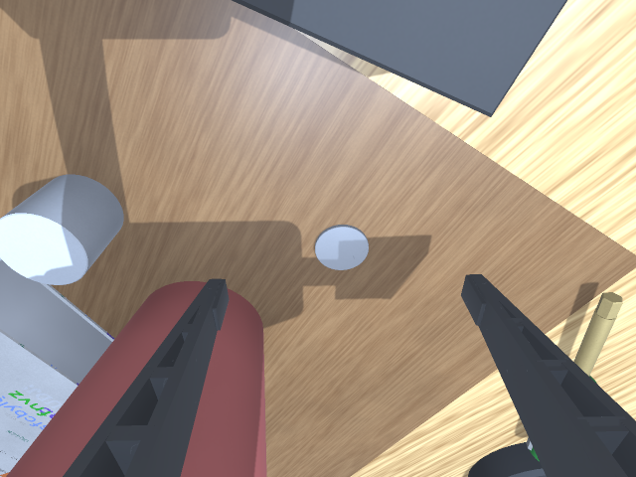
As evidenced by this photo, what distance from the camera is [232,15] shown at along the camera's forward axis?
0.382 feet

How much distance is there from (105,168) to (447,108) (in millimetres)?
130

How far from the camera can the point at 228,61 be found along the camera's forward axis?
12.4 centimetres

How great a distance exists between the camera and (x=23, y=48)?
121 millimetres

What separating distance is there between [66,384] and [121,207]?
0.09m

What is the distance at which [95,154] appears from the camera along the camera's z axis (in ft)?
0.47

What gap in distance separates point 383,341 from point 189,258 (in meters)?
0.11

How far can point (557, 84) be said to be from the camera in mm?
129

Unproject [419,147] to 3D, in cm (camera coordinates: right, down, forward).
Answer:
(3.8, -3.4, 14.1)

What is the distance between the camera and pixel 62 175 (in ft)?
0.48

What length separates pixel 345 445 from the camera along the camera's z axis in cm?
26.4

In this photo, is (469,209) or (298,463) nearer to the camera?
(469,209)

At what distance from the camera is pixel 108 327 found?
19.5cm

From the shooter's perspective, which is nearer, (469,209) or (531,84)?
(531,84)

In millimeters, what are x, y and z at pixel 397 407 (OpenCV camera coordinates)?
(51, 108, 237)

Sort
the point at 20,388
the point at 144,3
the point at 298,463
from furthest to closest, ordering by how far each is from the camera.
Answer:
the point at 298,463 > the point at 20,388 > the point at 144,3

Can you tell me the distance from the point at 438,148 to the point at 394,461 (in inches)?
9.55
